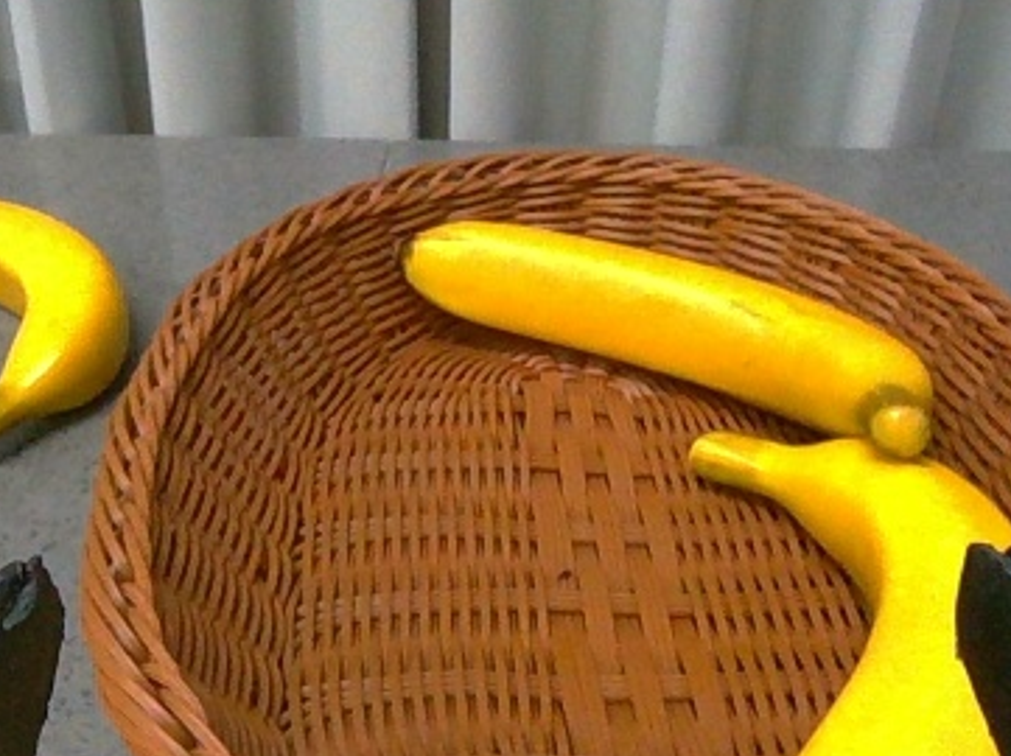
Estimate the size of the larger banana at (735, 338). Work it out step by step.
Actual size ≈ 17.4 cm
Endpoints: (416, 236), (931, 401)
Size in pixels = sqrt((931 - 416)^2 + (401 - 236)^2) = 541 px
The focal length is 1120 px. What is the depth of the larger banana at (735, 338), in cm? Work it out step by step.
Depth = focal length * actual size / size in pixels = 1120 * 17.4 / 541 = 36.0 cm
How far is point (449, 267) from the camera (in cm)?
39.3
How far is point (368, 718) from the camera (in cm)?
27.1
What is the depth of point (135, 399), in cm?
30.1
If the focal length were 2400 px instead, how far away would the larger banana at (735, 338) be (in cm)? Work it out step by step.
Depth = focal length * actual size / size in pixels = 2400 * 17.4 / 541 = 77.2 cm
